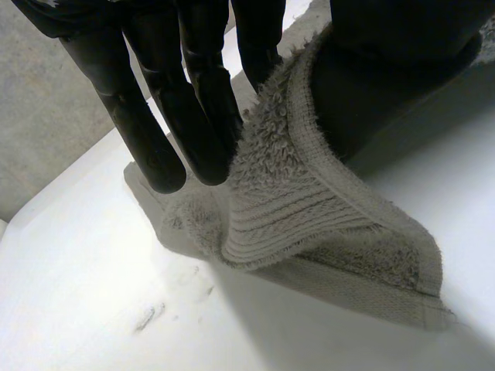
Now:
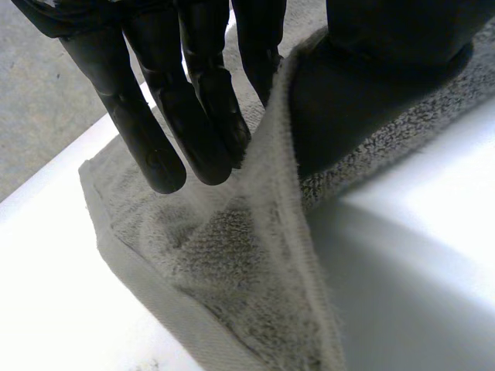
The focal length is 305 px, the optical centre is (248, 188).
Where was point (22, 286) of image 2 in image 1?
[73, 252]
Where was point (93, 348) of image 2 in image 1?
[124, 296]
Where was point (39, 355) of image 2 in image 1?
[88, 299]
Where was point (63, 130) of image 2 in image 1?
[101, 122]
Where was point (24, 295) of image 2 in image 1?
[75, 259]
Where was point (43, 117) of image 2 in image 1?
[85, 110]
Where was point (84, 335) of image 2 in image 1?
[118, 288]
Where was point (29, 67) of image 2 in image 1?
[75, 68]
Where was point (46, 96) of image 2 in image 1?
[88, 92]
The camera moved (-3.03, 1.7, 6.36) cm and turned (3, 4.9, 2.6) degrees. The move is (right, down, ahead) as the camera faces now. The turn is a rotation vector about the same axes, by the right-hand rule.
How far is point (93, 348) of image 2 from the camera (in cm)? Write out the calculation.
In image 1: (124, 296)
Lens distortion: small
Corrected for the turn = (124, 296) rotated by (-3, -4.9, -2.6) degrees = (95, 326)
Disparity in y = 326 - 348 = -22 px
Pixels from centre = 326 - 188 = 138 px
Depth = (focal length × move down - pixels from centre × move ahead) / disparity = (305 × 1.7 - 138 × 6.36) / (-22) = (518.5 - 877.68) / (-22) = -359.18 / (-22) = 16.3 cm
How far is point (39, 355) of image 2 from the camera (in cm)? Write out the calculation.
In image 1: (88, 299)
Lens distortion: small
Corrected for the turn = (88, 299) rotated by (-3, -4.9, -2.6) degrees = (55, 332)
Disparity in y = 332 - 355 = -23 px
Pixels from centre = 332 - 188 = 144 px
Depth = (focal length × move down - pixels from centre × move ahead) / disparity = (305 × 1.7 - 144 × 6.36) / (-23) = (518.5 - 915.84) / (-23) = -397.34 / (-23) = 17.3 cm
